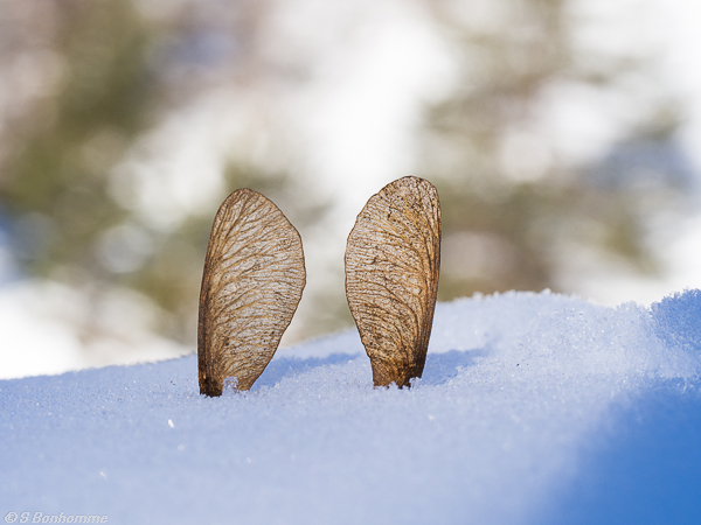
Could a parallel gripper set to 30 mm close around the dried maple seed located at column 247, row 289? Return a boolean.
true
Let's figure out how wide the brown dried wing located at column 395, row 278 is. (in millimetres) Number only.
11
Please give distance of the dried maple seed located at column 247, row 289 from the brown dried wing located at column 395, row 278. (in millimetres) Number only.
18
